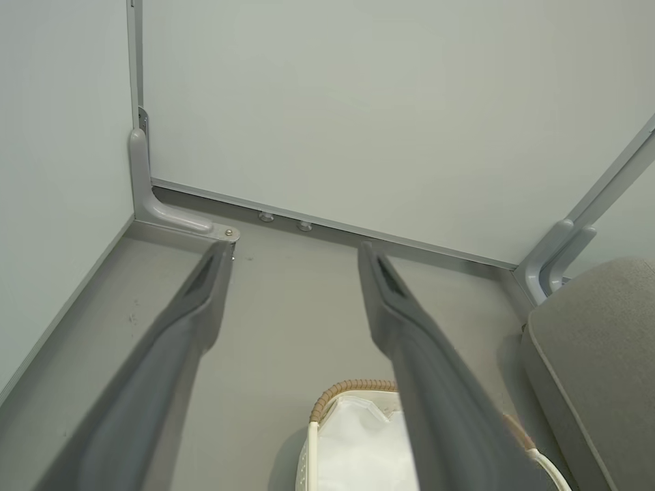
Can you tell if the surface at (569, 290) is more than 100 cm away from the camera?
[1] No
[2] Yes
1
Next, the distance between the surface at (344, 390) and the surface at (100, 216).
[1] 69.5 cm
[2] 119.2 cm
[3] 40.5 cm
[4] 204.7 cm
3
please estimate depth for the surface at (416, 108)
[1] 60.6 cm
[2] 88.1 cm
1
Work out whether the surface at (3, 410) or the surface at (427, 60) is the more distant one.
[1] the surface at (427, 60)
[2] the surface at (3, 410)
1
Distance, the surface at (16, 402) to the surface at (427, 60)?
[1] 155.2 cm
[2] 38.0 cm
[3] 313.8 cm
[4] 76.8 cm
4
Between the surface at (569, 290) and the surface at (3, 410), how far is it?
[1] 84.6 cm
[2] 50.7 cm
1
